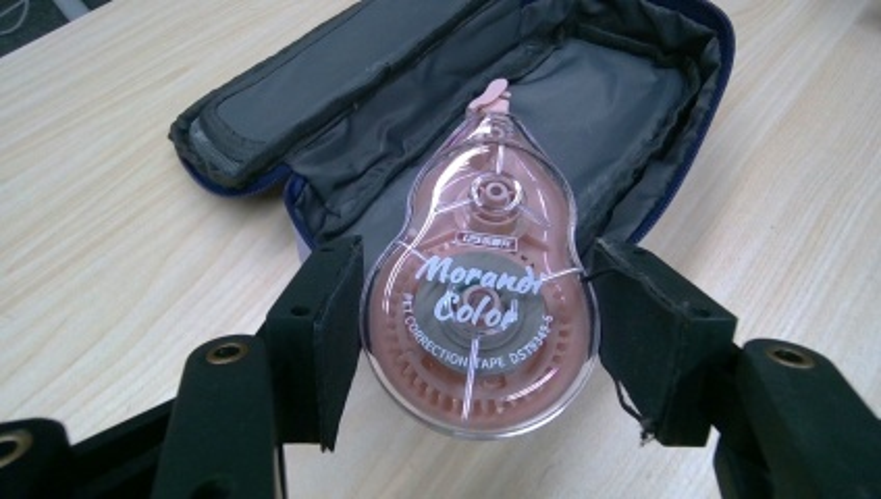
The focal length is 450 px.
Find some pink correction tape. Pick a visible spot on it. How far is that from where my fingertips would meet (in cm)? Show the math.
Where the fingertips would meet: pixel (481, 275), depth ≈ 11.2 cm
Pink correction tape: pixel (478, 329), depth ≈ 8.4 cm
Forward = object depth - fingertip depth = 8.4 - 11.2 = -2.8 cm
Right of the fingertips ≈ -0.3 cm
Down from the fingertips ≈ 0.8 cm
Total distance = √(forward² + right² + down²) = √((-2.8)² + (-0.3)² + 0.8²) = 2.9 cm
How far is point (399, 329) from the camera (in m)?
0.086
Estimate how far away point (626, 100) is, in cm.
23.0
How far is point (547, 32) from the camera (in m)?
0.262
